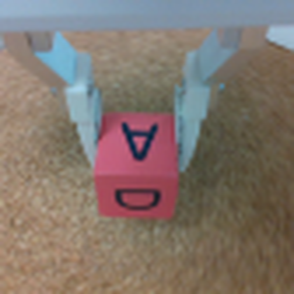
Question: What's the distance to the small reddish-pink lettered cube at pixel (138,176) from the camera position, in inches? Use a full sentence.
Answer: Relative to the camera, the small reddish-pink lettered cube at pixel (138,176) sits at a depth of 6 in.

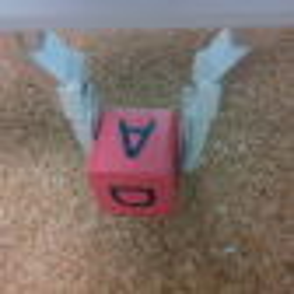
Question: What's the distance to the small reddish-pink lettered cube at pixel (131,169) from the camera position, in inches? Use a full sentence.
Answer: Relative to the camera, the small reddish-pink lettered cube at pixel (131,169) sits at a depth of 6 in.

